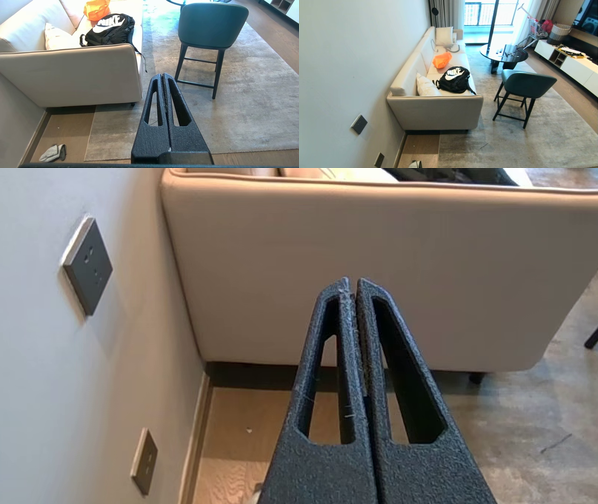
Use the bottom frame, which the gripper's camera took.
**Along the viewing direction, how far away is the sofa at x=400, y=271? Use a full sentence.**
From the lens, the sofa at x=400, y=271 is about 93.8 cm away.

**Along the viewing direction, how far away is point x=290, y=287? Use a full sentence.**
From the lens, point x=290, y=287 is about 98.3 cm away.

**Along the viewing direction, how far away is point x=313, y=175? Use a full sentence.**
From the lens, point x=313, y=175 is about 96.3 cm away.

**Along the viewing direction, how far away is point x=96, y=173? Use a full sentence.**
From the lens, point x=96, y=173 is about 57.9 cm away.

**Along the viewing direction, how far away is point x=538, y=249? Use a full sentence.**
From the lens, point x=538, y=249 is about 87.9 cm away.

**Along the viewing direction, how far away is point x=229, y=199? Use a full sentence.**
From the lens, point x=229, y=199 is about 82.1 cm away.

